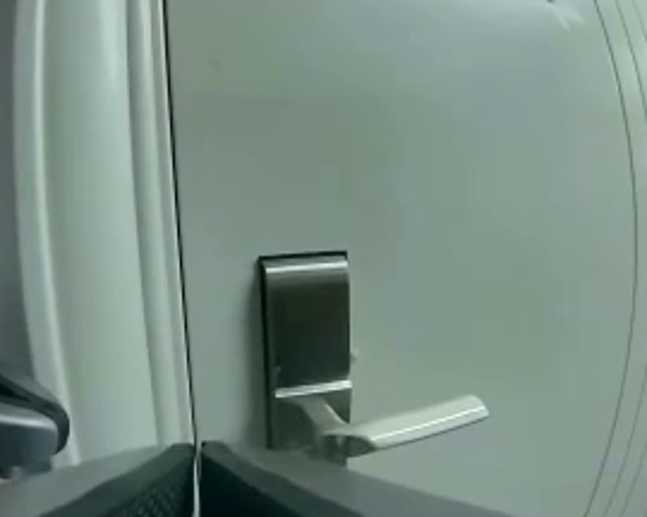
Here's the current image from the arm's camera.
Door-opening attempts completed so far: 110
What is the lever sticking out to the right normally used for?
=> Opening the door
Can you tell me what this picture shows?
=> A pale door with a metal lever and a tall metal plate beside a white frame, with dark gripper parts along the bottom edge.
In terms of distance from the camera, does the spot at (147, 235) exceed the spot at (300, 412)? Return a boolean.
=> false
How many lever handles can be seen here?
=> There is one lever handle.
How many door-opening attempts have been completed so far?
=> 110 door-opening attempts have been completed so far.
